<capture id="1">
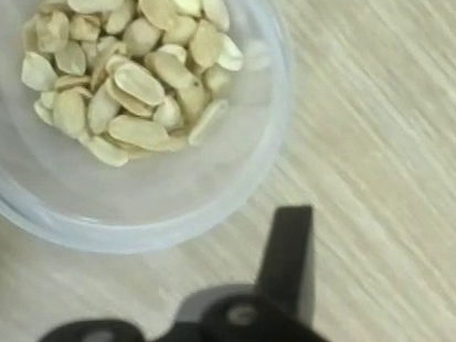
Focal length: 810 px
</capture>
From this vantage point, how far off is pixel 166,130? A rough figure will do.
271 millimetres
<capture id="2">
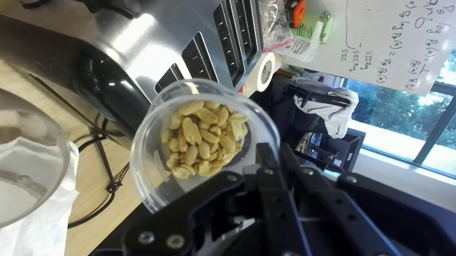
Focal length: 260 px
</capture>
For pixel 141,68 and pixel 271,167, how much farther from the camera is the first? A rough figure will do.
111 millimetres
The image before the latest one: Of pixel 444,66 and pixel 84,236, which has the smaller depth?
pixel 84,236
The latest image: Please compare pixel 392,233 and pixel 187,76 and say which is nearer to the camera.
pixel 392,233
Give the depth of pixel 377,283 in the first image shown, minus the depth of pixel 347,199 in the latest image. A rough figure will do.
229 millimetres
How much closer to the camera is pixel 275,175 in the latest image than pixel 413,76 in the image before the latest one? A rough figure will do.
167 millimetres
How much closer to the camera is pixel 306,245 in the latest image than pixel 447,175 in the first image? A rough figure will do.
234 millimetres
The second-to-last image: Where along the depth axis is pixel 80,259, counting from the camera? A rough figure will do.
319 millimetres
